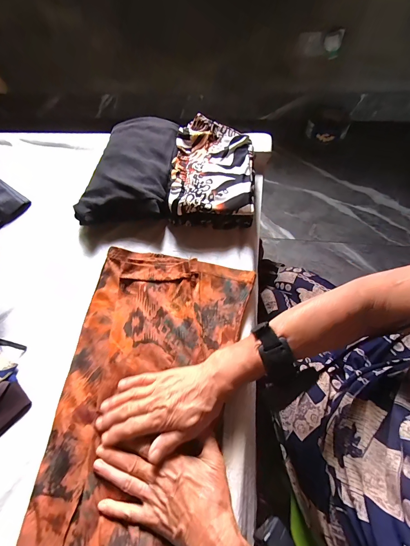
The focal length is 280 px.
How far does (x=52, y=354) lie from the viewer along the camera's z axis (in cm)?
43.5

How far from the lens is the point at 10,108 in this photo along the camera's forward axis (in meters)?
1.74

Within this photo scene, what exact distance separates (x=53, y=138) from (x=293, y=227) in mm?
928

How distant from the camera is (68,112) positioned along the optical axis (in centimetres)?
188.9

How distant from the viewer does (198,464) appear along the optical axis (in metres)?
0.32

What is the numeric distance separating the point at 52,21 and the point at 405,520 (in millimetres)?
2214

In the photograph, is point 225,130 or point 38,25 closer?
point 225,130

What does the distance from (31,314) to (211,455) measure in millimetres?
357

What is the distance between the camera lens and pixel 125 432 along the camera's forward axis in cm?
33.4

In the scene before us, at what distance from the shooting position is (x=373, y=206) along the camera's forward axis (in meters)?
1.30

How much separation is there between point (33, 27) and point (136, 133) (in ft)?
5.13

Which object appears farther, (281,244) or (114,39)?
(114,39)

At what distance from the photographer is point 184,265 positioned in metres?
0.45

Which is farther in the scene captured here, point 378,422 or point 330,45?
point 330,45

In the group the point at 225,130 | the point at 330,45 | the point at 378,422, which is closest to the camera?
the point at 378,422

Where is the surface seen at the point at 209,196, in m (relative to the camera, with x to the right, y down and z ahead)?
(0.008, -0.134, 0.494)

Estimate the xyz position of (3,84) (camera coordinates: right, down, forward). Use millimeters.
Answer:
(-1164, -1088, 1642)

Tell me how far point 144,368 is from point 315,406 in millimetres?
256

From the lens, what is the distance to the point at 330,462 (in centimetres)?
36.5

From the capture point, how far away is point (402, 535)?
244 mm

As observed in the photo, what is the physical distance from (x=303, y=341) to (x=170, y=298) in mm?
209

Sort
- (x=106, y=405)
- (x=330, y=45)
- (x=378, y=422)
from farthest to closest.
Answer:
1. (x=330, y=45)
2. (x=106, y=405)
3. (x=378, y=422)

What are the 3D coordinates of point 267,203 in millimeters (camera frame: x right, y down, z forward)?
(296, -330, 1342)
